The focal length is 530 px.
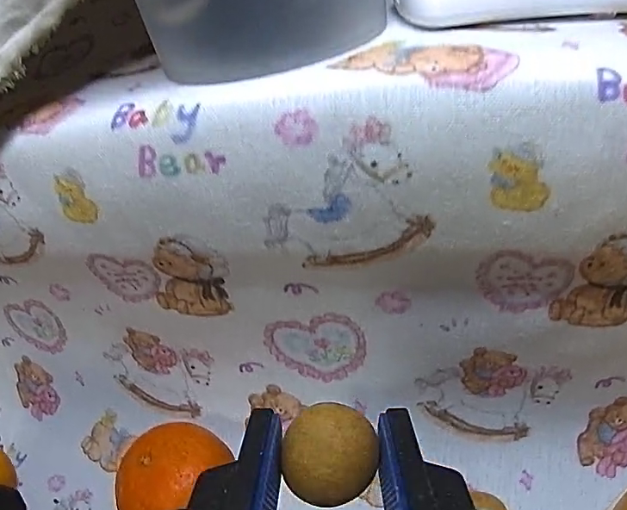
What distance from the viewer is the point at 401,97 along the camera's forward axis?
12.3 centimetres

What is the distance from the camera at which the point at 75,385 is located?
0.754 feet

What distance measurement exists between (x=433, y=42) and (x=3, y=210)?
156mm

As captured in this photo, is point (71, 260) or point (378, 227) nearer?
point (378, 227)

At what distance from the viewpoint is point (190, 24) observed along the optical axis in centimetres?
13.7

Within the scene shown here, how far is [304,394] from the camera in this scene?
197mm

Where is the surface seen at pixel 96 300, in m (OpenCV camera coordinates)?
(-0.085, 0.017, 0.193)

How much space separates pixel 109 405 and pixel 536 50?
0.22 metres

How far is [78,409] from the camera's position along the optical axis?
0.759ft

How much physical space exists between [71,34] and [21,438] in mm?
204

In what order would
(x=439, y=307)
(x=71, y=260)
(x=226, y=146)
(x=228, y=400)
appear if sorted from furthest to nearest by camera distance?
(x=228, y=400), (x=71, y=260), (x=439, y=307), (x=226, y=146)

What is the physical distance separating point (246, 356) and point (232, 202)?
70mm

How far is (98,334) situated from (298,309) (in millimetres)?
94

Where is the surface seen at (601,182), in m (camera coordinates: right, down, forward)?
(0.072, -0.019, 0.118)

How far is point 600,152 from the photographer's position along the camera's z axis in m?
0.12

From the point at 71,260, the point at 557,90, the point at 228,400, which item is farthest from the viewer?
the point at 228,400

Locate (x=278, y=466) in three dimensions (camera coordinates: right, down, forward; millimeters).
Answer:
(-8, 46, 109)

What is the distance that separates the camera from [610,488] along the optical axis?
0.16m

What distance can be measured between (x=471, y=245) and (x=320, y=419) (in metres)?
0.06

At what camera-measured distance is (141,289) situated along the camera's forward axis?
0.18m

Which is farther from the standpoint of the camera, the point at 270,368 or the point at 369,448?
the point at 270,368

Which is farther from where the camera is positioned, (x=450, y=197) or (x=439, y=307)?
(x=439, y=307)

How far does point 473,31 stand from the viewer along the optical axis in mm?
140
